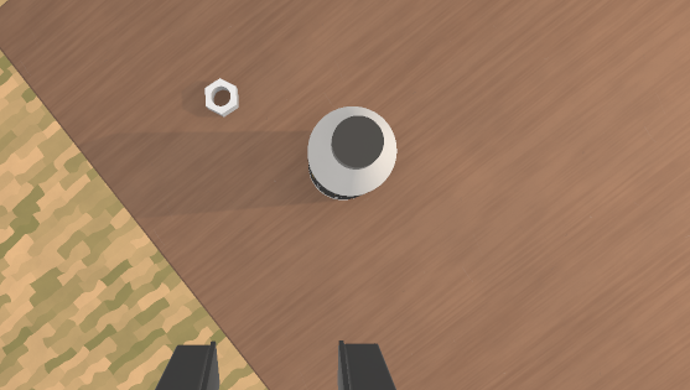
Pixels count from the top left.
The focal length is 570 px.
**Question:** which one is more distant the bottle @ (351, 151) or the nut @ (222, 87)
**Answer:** nut

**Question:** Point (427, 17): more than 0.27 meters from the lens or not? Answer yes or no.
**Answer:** Yes

